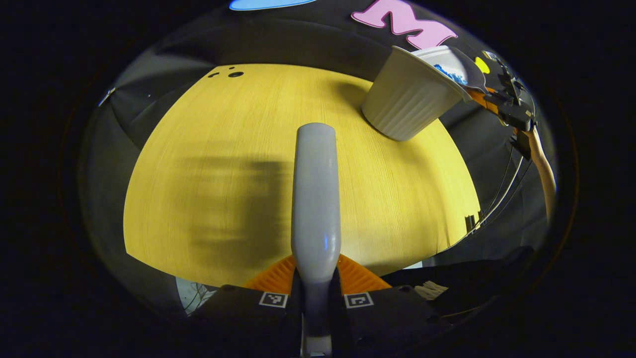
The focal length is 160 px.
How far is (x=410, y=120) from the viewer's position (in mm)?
280

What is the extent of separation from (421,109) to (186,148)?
1.553 ft

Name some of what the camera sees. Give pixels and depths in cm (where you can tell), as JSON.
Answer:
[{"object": "dustpan", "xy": [455, 62]}, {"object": "forearm", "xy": [541, 169]}, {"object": "small grey broom", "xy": [315, 199], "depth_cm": 11.2}, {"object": "yellow desktop", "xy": [208, 149], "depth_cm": 23.6}, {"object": "ribbed bin", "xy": [408, 99], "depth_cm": 24.2}]

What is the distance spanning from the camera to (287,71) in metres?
0.415

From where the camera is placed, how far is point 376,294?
64 millimetres

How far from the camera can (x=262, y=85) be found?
35.1 centimetres

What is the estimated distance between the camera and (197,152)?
0.227 metres

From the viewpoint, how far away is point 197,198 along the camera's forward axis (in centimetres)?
19.7

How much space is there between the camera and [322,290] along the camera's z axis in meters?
0.091

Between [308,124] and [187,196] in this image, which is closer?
[308,124]

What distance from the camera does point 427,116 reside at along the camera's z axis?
250 millimetres

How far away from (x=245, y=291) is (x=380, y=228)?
0.802 ft

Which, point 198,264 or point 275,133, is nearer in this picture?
point 198,264

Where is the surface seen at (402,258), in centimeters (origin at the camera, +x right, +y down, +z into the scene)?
(16.1, 16.4, 23.7)

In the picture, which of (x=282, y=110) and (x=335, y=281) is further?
(x=282, y=110)

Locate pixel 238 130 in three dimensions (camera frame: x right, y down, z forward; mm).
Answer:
(-154, -115, 268)

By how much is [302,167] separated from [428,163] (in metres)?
0.425

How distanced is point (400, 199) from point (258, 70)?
2.009 ft
